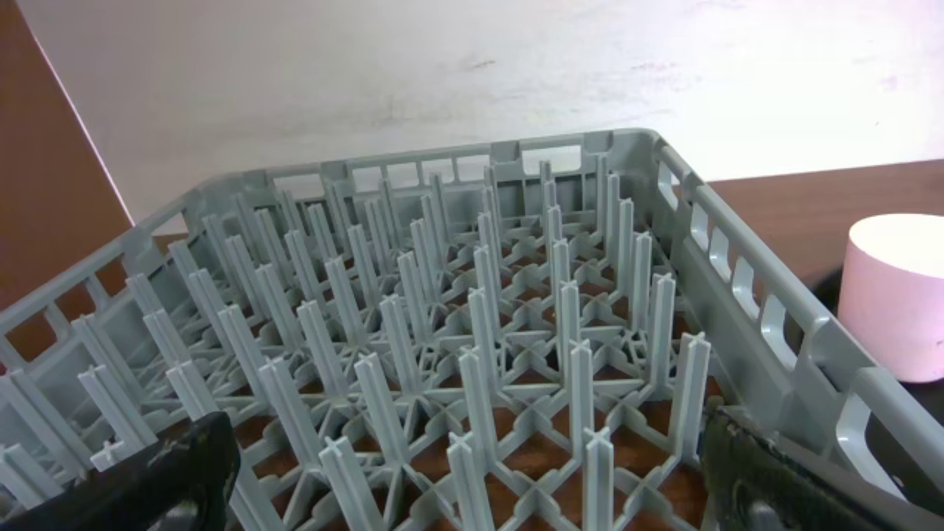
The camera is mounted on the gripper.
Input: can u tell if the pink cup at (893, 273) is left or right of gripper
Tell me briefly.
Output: The pink cup at (893, 273) lies to the gripper's right.
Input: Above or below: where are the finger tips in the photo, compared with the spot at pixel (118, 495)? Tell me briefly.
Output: In the photo, the finger tips are above the spot at pixel (118, 495).
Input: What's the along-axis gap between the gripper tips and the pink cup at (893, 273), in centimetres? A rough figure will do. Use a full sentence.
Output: Ignoring sideways offset, the pink cup at (893, 273) is ahead of the fingertips along the gripper's pointing direction by 16 cm.
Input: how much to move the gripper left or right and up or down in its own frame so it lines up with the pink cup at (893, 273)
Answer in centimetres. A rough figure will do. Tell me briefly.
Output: It's 23 cm to the right and 5 cm down.
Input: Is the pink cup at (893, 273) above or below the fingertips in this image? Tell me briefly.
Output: The pink cup at (893, 273) appears above the fingertips in the image.
